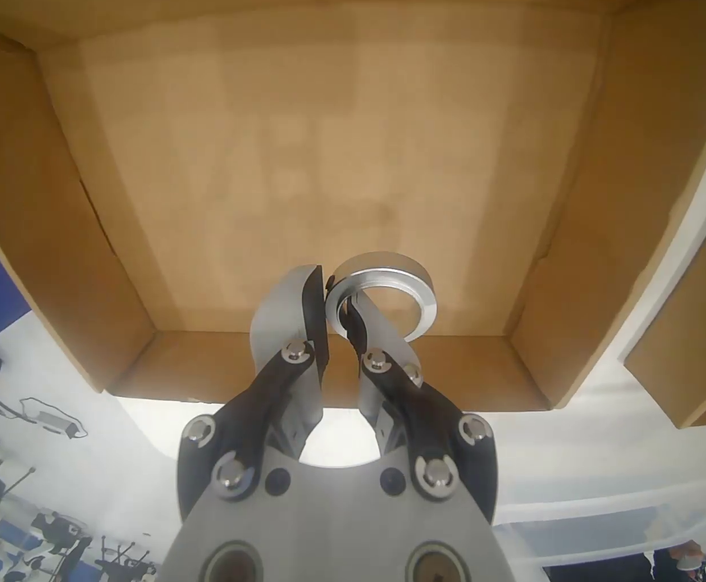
### How far from the spot at pixel 624,112 is the spot at pixel 97,549 in inches? Tell me briefly.
~199.4 inches

### Which of the spot at pixel 163,331 and the spot at pixel 469,264 is at the greater distance from the camera? Answer in a sentence.
My answer is the spot at pixel 163,331.

### How much distance separates the camera from the spot at pixel 299,190 in inches? Answer in a sentence.
I'd say 6.7 inches.

### Give an estimate of the distance between the spot at pixel 299,190 and the spot at pixel 602,202. (in inches) Tell me briefly.
6.5 inches

### Can you tell me which is farther away, the spot at pixel 624,112 or the spot at pixel 391,433? Answer in a sentence.
The spot at pixel 624,112 lies farther out.

